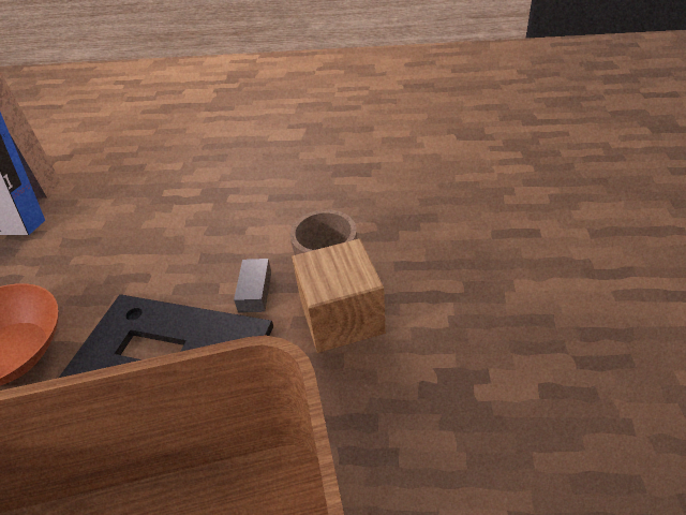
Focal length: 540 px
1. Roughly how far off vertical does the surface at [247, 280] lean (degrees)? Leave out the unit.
90
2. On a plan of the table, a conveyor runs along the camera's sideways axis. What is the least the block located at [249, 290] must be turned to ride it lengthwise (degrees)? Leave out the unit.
89
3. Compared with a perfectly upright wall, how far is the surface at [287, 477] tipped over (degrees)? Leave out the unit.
90
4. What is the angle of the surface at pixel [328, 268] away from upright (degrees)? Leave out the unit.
90
